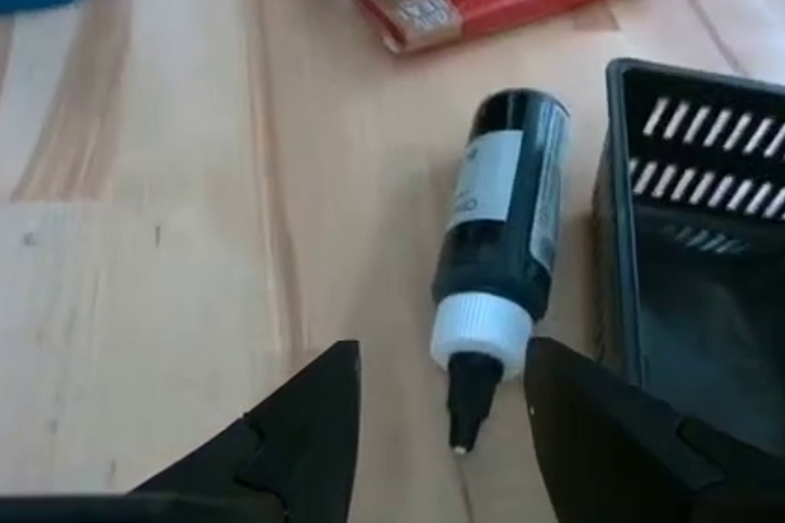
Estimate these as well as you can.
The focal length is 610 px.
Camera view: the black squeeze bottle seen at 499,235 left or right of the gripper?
It's right for the black squeeze bottle seen at 499,235.
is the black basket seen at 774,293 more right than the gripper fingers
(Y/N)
Y.
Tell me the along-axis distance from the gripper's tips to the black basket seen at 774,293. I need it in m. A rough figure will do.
Approximately 0.10 m.
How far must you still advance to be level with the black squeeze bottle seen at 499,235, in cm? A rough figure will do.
About 7 cm along the axis.
